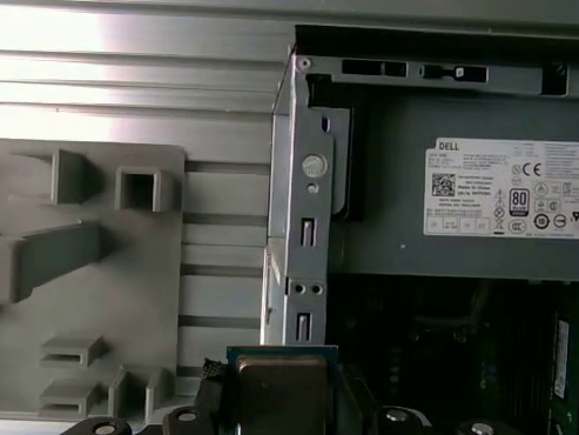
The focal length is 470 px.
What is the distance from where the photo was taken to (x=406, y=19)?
36.0 centimetres

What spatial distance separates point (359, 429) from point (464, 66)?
0.491 feet

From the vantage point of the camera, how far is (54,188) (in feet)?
0.987

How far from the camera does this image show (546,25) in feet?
1.214

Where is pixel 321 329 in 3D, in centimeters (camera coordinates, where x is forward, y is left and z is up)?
(19.0, -1.2, -4.5)

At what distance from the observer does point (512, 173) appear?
210 mm

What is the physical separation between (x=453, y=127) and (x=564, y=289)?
20.8 centimetres

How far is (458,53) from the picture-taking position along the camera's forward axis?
194 mm

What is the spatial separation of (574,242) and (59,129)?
13.33 inches

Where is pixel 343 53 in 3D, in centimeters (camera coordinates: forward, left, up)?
(19.1, -2.2, 6.8)

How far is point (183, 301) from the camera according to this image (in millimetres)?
357

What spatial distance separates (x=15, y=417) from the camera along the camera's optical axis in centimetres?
35.0

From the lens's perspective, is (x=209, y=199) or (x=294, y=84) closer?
(x=294, y=84)

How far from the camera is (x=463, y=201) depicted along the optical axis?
208 mm

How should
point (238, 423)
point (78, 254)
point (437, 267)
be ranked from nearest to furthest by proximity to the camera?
point (238, 423)
point (437, 267)
point (78, 254)

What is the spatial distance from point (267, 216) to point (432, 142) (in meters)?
0.177

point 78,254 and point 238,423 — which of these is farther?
point 78,254
